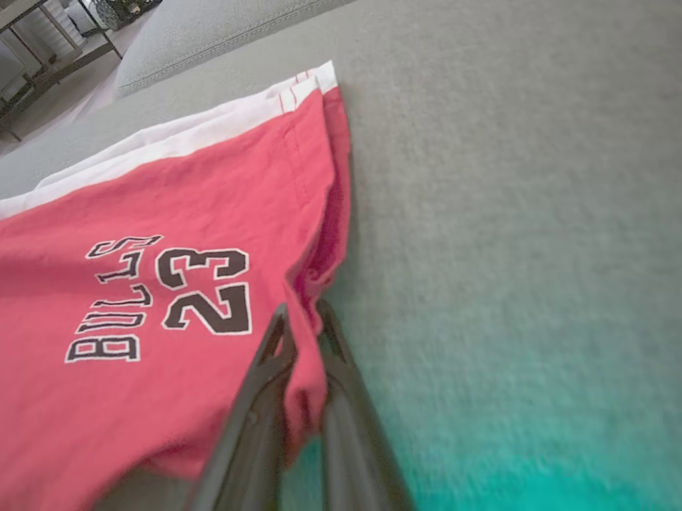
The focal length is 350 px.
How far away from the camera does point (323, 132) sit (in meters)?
0.132

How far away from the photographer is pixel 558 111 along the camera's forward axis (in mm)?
122

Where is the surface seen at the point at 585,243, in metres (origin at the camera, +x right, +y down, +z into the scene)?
(0.061, -0.003, 0.094)

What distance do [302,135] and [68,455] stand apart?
5.08 inches

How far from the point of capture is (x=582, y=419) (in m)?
0.074

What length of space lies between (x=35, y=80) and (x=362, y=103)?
320.0cm

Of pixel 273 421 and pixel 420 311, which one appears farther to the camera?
pixel 420 311

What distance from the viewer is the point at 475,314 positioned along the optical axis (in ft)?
0.297

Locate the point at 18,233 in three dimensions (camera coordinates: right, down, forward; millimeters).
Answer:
(-149, -11, 144)

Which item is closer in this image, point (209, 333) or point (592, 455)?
point (592, 455)

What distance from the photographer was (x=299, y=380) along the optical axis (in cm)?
7.2

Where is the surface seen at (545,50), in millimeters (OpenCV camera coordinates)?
(76, -77, 144)

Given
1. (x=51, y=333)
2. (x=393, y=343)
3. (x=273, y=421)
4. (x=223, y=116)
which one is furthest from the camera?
(x=223, y=116)

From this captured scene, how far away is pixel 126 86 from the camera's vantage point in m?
0.481

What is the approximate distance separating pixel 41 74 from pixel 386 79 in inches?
126.70

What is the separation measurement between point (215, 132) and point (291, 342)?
0.116 metres

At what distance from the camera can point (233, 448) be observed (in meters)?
0.057

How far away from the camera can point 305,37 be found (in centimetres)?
23.4

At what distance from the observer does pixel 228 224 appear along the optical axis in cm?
12.3

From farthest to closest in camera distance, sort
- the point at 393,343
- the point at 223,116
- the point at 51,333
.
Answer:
the point at 223,116
the point at 51,333
the point at 393,343

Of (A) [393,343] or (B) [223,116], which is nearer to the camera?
(A) [393,343]

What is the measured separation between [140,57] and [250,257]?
533 mm

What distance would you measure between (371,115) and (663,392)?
0.411 ft
